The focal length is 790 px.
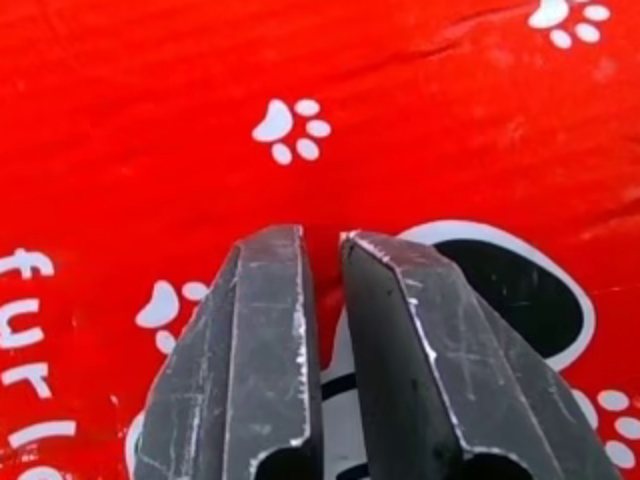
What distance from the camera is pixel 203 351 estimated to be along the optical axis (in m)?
0.071

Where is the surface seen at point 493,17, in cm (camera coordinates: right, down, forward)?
(2.6, -3.4, 12.2)

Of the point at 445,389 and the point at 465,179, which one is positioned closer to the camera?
the point at 445,389

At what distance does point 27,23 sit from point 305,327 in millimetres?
79

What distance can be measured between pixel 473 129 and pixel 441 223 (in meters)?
0.016

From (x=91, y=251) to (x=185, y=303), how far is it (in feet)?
0.052

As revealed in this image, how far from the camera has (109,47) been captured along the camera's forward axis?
0.120m

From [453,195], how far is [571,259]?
1.8 cm

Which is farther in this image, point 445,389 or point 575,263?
point 575,263

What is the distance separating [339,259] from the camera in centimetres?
10.5

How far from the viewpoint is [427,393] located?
69 mm

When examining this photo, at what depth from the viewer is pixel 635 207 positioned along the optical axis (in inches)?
4.46

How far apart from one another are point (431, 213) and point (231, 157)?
0.098 ft

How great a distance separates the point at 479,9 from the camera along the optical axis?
12.2 centimetres

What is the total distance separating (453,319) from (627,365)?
44 mm

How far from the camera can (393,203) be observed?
4.46 inches

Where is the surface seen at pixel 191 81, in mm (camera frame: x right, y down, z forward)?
(-19, -24, 119)

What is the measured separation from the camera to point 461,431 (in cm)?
6.4

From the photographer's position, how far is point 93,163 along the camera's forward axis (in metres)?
0.115

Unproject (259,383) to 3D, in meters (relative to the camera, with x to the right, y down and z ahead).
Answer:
(-0.005, 0.012, 0.066)
